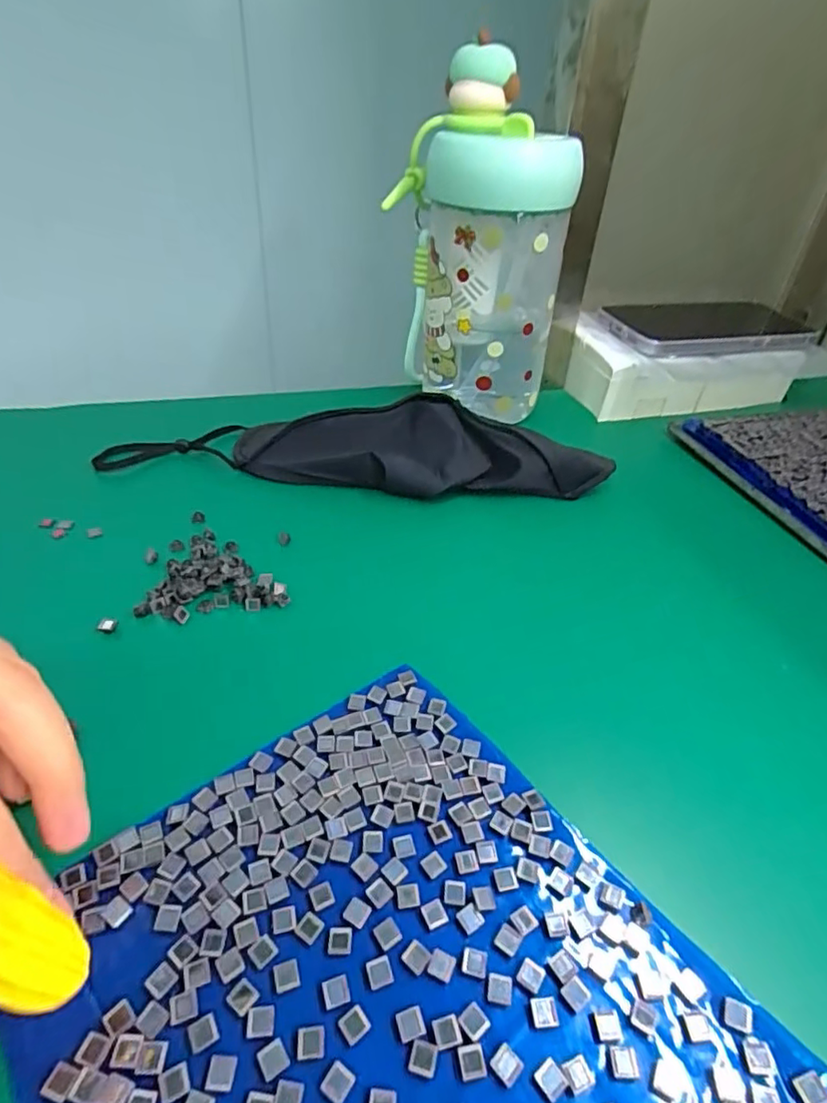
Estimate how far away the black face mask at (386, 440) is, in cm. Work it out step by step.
Edges: (91, 459), (612, 459)
Actual span ≈ 30.0 cm
Span in pixels = 612 − 91 = 521 px
Focal length ≈ 590 px
Depth = focal length × actual span ÷ span in pixels = 590 × 30.0 ÷ 521 = 34.0 cm
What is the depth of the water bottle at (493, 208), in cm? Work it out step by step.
Edges: (506, 44), (436, 392)
Actual span ≈ 21.6 cm
Span in pixels = √((506 − 436)² + (392 − 44)²) = 355 px
Depth = focal length × actual span ÷ span in pixels = 590 × 21.6 ÷ 355 = 35.9 cm
